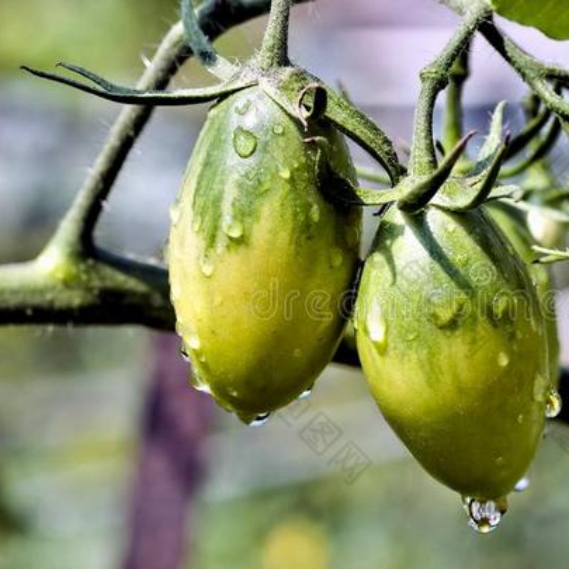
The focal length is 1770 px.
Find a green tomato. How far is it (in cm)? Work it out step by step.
Position in the image: (262, 253)
Opposite edges: (256, 416), (262, 90)
Size in the image = sqrt((262 - 256)^2 + (416 - 90)^2) = 326 px
Actual size ≈ 6.1 cm
Distance from the camera = focal length * actual size / size in the image = 1770 * 6.1 / 326 = 33.1 cm
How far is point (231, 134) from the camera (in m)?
0.33
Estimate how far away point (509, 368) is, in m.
0.33
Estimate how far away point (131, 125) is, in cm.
37.5
